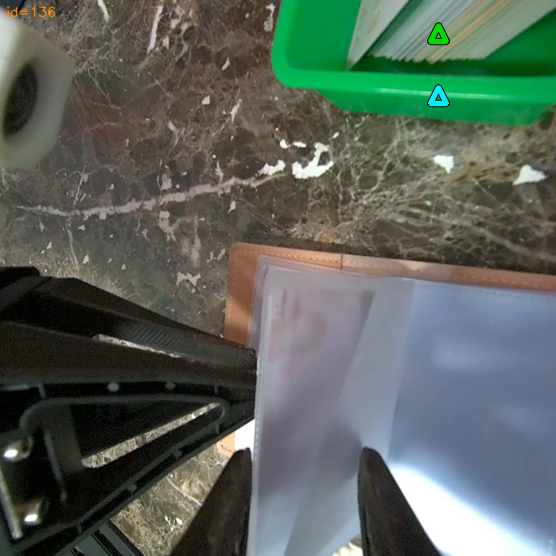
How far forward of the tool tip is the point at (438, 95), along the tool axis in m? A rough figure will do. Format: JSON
{"result_m": 0.04}
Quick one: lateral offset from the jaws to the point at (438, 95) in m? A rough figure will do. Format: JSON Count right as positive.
{"right_m": 0.04}
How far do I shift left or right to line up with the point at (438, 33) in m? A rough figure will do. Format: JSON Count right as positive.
{"right_m": 0.05}
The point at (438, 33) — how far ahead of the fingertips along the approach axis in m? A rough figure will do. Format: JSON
{"result_m": 0.07}
